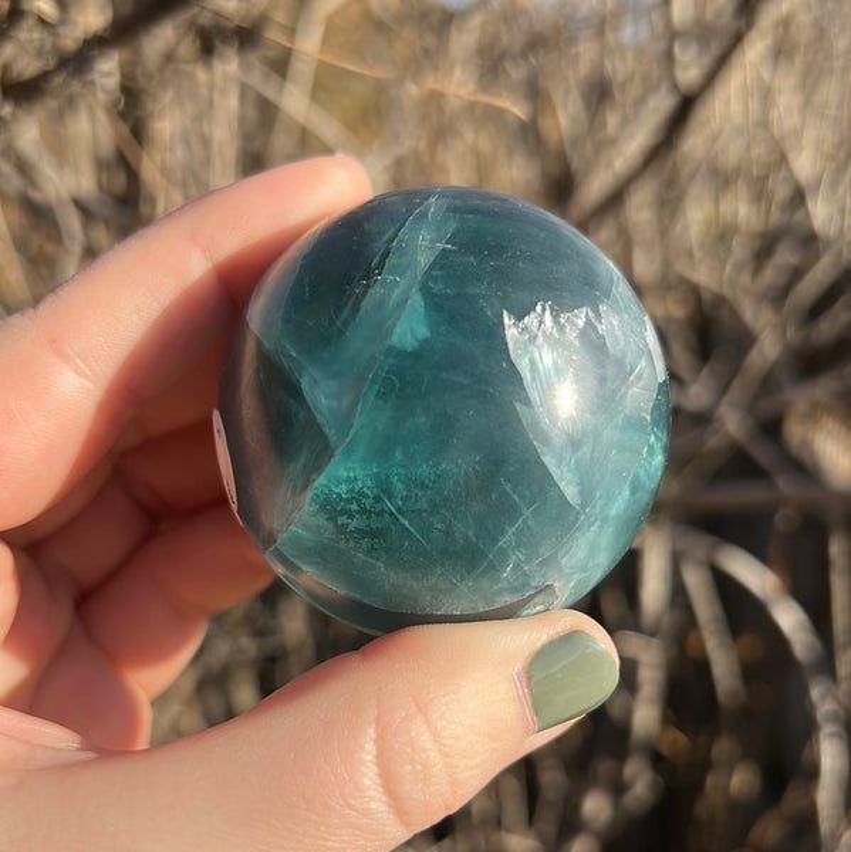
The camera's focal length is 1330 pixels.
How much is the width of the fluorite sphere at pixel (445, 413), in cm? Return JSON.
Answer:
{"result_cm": 5.5}
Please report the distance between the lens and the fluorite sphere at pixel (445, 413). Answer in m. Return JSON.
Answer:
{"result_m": 0.156}
